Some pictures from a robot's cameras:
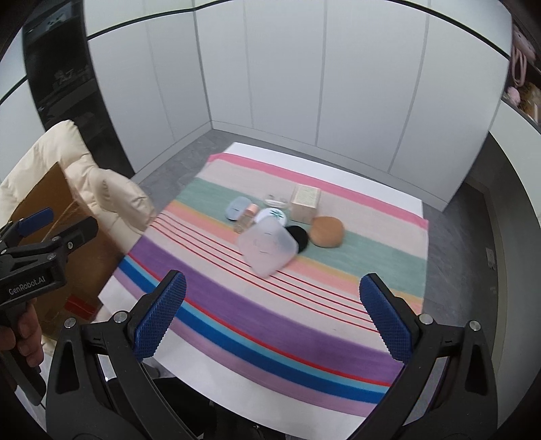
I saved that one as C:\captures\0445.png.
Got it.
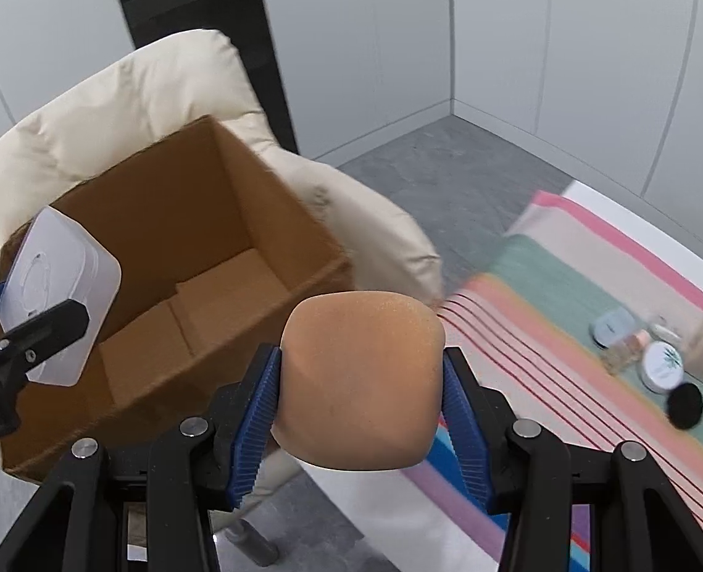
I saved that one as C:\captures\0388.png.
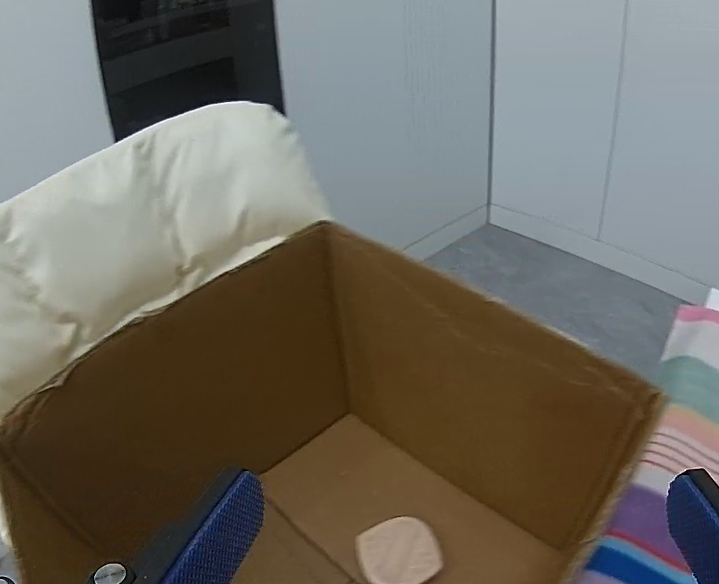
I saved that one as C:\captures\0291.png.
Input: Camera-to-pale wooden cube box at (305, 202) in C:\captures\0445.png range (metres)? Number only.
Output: 0.354
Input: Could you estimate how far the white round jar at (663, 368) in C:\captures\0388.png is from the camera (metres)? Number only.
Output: 0.288
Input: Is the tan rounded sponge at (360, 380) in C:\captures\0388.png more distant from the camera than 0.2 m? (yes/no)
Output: no
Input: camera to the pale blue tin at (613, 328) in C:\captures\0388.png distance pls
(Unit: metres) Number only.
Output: 0.332
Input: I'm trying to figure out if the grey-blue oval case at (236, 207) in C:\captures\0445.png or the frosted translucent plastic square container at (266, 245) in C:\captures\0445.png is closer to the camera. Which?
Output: frosted translucent plastic square container
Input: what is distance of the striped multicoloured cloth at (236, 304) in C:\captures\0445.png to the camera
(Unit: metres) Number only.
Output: 0.294
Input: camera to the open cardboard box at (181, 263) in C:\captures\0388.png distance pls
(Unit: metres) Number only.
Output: 0.470
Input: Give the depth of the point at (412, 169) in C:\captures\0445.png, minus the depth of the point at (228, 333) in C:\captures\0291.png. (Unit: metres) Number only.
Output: 0.590
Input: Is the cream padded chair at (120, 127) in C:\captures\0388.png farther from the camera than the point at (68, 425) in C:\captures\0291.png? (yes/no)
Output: yes
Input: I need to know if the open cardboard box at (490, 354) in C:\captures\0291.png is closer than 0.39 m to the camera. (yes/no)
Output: yes
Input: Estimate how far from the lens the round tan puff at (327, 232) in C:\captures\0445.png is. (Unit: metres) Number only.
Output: 0.357
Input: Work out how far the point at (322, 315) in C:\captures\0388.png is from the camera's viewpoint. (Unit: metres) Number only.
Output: 0.123
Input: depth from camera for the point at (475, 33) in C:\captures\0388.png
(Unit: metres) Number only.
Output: 1.122
